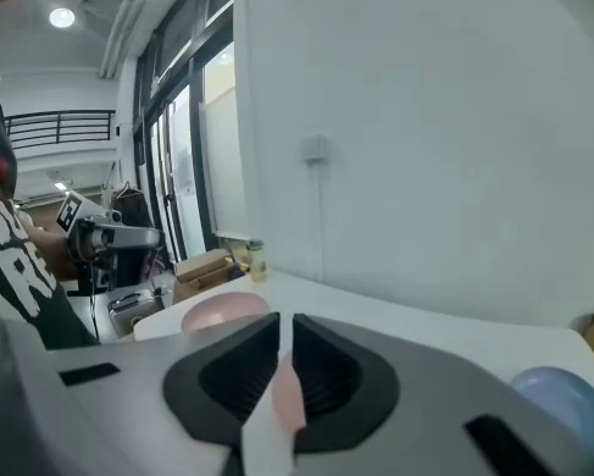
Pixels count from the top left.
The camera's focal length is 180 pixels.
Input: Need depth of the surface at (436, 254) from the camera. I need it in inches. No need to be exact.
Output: Approximately 20 in
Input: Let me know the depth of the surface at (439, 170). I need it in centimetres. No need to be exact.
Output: Approximately 44 cm
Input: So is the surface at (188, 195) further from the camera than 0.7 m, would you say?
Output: Yes
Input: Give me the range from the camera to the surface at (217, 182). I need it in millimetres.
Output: Approximately 1490 mm
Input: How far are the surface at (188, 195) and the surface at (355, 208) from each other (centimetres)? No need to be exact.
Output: Approximately 184 cm
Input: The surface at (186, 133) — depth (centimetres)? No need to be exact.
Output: Approximately 155 cm
